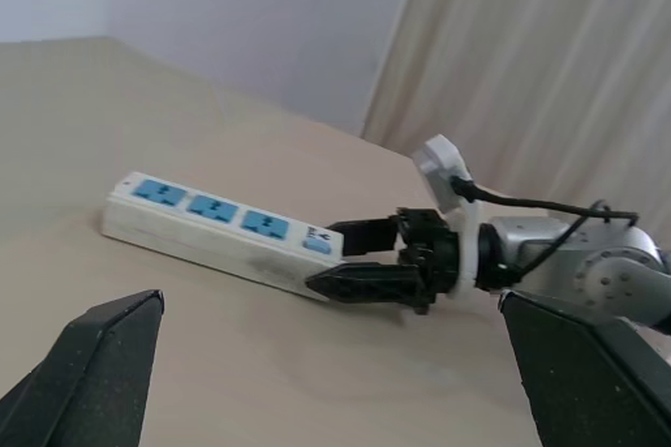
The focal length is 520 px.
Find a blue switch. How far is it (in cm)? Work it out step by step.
Pixel: (269, 226)
Edge pixels: (244, 219), (287, 231)
Size in pixels = sqrt((287 - 244)^2 + (231 - 219)^2) = 45 px
Real size ≈ 3.2 cm
Distance from the camera = focal length * real size / size in pixels = 520 * 3.2 / 45 = 37.0 cm
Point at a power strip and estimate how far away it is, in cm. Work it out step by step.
Pixel: (181, 222)
Edge pixels: (107, 199), (330, 267)
Size in pixels = sqrt((330 - 107)^2 + (267 - 199)^2) = 233 px
Real size ≈ 16.5 cm
Distance from the camera = focal length * real size / size in pixels = 520 * 16.5 / 233 = 36.8 cm
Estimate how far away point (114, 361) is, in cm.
7.6
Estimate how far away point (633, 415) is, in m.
0.064
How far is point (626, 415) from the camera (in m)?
0.066
